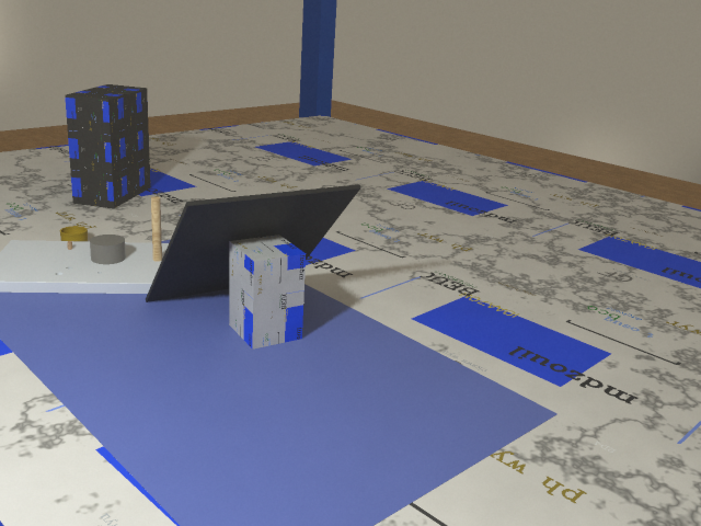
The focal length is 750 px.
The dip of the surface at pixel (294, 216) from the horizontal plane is 47°.
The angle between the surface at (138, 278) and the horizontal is 2°.
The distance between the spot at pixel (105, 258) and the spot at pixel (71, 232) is 4.9 inches.
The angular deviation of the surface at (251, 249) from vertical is 89°.
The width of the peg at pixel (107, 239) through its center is 1.4 inches.
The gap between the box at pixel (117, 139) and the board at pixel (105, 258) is 6.2 inches.
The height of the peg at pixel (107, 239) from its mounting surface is 0.8 inches.
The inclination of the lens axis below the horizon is 21°.
